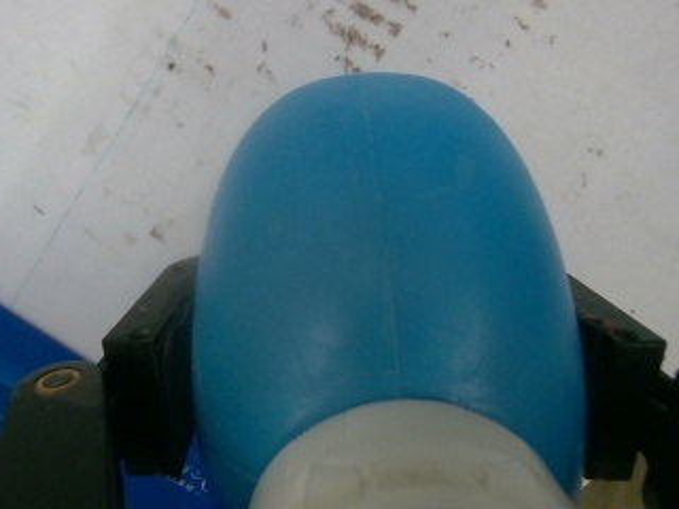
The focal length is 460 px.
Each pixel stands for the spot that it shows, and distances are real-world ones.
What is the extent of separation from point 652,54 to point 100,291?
0.893 ft

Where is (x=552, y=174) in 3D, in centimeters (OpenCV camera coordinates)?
(9.6, -3.6, 21.3)

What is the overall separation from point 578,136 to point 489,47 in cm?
5.6

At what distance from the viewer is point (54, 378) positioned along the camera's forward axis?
6.7 centimetres

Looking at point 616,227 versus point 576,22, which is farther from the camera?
point 616,227

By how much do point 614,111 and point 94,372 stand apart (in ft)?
0.737

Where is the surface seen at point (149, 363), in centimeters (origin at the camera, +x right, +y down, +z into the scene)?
(-2.9, 1.7, 6.9)

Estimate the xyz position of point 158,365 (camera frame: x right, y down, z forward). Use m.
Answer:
(-0.028, 0.017, 0.070)

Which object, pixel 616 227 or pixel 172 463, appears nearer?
pixel 172 463

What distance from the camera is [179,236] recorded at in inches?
8.50

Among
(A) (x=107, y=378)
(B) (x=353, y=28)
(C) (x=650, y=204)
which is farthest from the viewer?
(C) (x=650, y=204)

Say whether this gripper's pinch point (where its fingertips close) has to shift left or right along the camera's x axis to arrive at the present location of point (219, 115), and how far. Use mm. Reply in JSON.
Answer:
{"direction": "left", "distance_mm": 57}

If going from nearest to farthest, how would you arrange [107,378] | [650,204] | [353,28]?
[107,378]
[353,28]
[650,204]

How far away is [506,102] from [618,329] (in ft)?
0.500

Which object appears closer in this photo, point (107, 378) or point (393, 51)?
point (107, 378)

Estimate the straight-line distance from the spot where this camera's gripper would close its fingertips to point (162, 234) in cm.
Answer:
13.6

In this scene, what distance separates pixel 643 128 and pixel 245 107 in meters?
0.176

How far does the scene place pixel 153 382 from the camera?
2.77 inches

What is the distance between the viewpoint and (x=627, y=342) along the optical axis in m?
0.074

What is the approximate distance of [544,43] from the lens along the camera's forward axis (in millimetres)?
199

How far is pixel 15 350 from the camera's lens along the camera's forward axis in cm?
20.4

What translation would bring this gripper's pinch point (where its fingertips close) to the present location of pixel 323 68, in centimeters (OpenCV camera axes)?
(-1.0, -8.8, 8.6)

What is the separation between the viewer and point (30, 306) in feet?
0.731

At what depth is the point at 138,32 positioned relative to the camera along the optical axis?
19.5 centimetres

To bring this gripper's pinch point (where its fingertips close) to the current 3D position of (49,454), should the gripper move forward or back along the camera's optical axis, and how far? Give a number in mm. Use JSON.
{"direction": "back", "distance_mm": 61}

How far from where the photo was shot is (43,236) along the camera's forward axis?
21.5 centimetres

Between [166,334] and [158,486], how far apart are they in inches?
6.37
